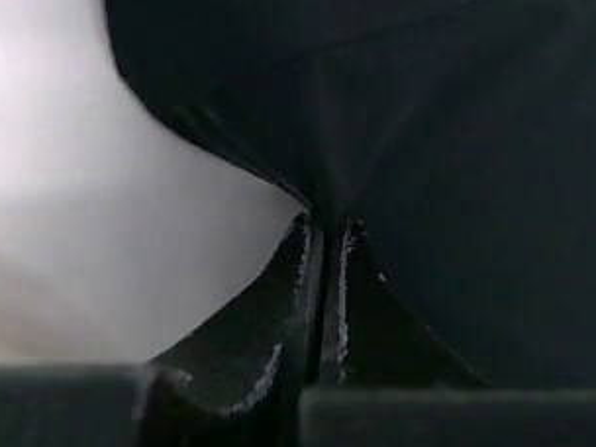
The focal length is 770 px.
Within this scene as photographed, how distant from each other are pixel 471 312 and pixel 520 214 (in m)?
0.028

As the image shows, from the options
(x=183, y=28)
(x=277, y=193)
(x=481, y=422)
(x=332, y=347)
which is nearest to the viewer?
(x=481, y=422)

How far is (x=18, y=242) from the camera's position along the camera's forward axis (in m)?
0.140

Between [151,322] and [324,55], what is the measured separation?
6.3 centimetres

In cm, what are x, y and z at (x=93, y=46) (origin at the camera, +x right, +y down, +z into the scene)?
(-3.6, -3.1, 13.5)

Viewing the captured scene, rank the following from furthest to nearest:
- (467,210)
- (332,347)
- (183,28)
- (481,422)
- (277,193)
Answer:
(467,210) → (277,193) → (183,28) → (332,347) → (481,422)

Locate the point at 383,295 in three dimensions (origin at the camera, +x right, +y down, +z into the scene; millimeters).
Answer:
(12, 9, 104)

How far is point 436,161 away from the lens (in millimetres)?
176

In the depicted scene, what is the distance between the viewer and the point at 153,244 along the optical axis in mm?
152

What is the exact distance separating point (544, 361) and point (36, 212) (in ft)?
0.447

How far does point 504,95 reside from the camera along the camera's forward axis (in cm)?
18.2

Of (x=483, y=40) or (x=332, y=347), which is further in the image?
(x=483, y=40)

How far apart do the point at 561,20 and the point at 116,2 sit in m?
0.112

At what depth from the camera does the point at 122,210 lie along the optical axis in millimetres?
147

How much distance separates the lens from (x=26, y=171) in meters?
0.137

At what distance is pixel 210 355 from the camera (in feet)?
0.280

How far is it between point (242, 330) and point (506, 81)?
0.115m

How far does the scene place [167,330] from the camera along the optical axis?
0.159 metres

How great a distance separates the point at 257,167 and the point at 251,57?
22mm

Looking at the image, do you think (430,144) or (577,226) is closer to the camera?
(430,144)

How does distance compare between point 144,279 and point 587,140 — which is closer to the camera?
point 144,279

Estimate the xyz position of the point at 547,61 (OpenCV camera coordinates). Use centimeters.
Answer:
(6.3, -4.1, 18.6)

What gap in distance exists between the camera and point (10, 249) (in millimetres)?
139
